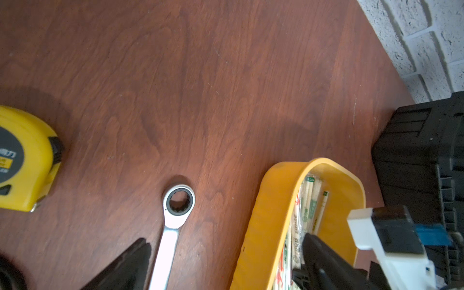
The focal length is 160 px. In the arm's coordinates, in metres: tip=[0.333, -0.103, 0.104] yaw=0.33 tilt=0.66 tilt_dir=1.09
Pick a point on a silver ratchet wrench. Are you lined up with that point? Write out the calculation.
Silver ratchet wrench: at (176, 215)
Where the gripper would land if lowered vertically: (190, 198)
Gap right in the image ≈ -0.014 m
Gap up in the image ≈ -0.014 m
Image right, in the arm's axes = (cos(yaw), sin(yaw)) = (cos(0.33), sin(0.33)) = (0.946, 0.324)
Image up, in the arm's axes = (-sin(yaw), cos(yaw)) = (-0.324, 0.946)
Move = gap right × image right + gap up × image up = -0.014 × (0.946, 0.324) + (-0.014) × (-0.324, 0.946) = (-0.009, -0.018) m
Target = tip + move = (0.333, -0.103) + (-0.009, -0.018) = (0.324, -0.121) m
Distance to move = √((-0.009)² + (-0.018)²) = 0.02012 m
Lined up (within 0.02 m)? 0.02012 ≥ 0.02, so no
